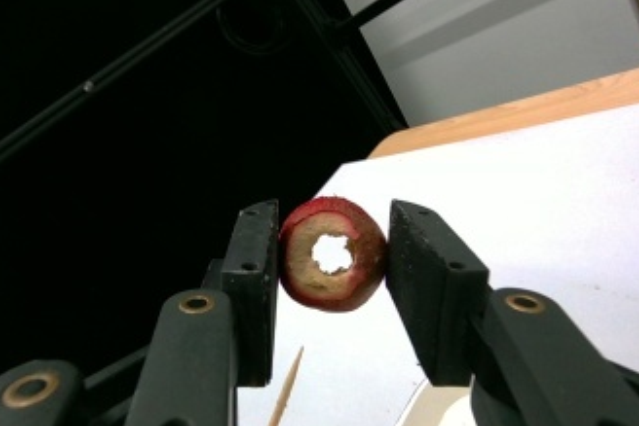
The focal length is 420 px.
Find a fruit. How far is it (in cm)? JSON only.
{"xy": [336, 292], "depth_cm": 8.8}
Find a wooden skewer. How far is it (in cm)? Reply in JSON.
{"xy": [297, 360], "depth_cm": 33.1}
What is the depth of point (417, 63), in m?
1.584
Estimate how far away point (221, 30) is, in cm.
135.8
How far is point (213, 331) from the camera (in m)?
0.063
